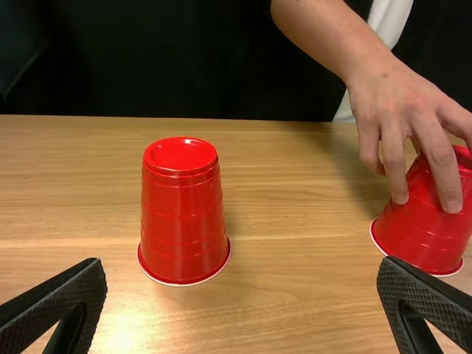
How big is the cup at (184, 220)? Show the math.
Actual size ≈ 13.5 cm
Edge pixels: (184, 137), (184, 285)
Size in the image = 285 - 137 = 148 px
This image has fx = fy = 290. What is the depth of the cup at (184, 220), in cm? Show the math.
Depth = focal length × actual size / size in the image = 290 × 13.5 / 148 = 26.5 cm
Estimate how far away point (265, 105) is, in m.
0.64
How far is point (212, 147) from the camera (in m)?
0.25
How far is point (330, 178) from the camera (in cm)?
44.1
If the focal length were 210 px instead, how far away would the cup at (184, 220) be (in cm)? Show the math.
Depth = focal length × actual size / size in the image = 210 × 13.5 / 148 = 19.2 cm
